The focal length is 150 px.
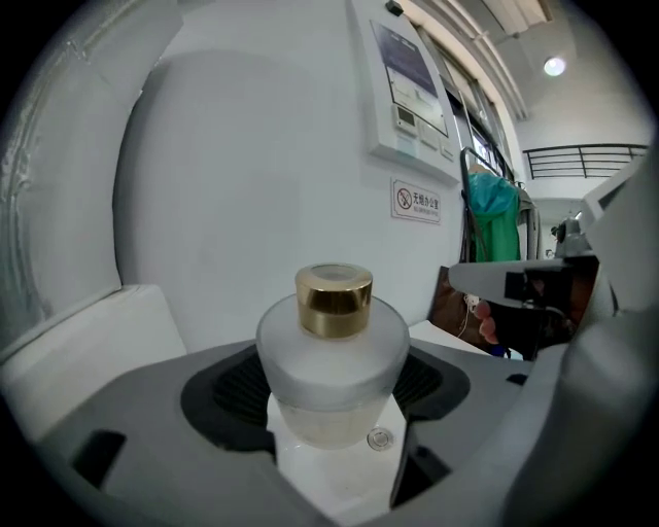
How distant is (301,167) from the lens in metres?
0.309

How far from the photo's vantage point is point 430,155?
38.8 centimetres

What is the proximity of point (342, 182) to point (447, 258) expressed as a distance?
512mm

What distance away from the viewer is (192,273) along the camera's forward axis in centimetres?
25.4

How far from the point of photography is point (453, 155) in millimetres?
429

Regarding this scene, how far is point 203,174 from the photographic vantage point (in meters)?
0.235

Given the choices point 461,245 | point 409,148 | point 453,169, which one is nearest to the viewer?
point 409,148

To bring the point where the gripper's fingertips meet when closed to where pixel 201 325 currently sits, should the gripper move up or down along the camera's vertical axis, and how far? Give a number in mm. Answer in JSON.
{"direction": "down", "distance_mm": 86}

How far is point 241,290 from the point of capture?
11.76 inches

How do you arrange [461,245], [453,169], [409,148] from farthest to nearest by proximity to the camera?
[461,245]
[453,169]
[409,148]

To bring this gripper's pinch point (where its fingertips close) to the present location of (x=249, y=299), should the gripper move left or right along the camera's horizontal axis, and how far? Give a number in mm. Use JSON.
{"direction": "left", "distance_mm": 179}

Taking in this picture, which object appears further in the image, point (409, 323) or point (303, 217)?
point (409, 323)

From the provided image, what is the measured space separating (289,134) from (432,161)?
43.7 centimetres

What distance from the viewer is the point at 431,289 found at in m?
0.522

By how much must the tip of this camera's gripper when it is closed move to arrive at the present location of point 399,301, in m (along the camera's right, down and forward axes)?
(0.213, 0.071, 0.355)

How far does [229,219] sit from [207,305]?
0.185 m

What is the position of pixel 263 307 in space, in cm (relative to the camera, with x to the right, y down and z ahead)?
(-14.7, 10.0, 32.1)

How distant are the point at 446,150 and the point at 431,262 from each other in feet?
1.372

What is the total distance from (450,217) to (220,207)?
2.465 feet

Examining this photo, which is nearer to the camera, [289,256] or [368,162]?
[289,256]

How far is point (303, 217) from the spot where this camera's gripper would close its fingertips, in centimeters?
27.3

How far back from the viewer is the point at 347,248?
0.378 m

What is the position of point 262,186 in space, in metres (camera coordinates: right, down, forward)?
(-0.139, -0.155, 0.286)

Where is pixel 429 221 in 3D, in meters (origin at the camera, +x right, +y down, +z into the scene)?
(0.349, -0.141, 0.479)

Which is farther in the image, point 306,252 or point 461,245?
point 461,245

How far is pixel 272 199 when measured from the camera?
11.72 inches

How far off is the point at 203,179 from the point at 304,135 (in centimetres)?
23.9
